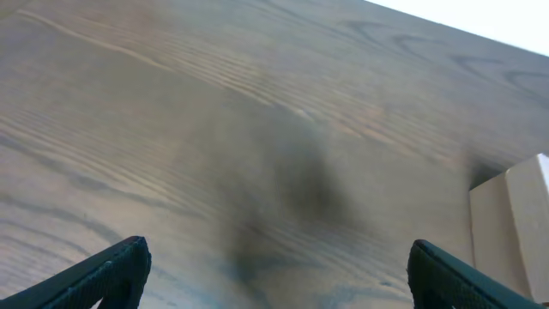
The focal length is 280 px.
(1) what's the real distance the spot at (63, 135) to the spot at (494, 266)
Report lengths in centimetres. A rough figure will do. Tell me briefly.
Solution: roughly 51 cm
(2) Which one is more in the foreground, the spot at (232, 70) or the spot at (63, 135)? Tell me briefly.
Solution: The closer one is the spot at (63, 135).
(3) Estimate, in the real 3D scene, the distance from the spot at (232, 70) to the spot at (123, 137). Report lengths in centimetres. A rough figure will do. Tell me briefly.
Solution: It's about 18 cm.
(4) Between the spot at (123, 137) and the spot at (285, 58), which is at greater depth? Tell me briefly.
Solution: My answer is the spot at (285, 58).
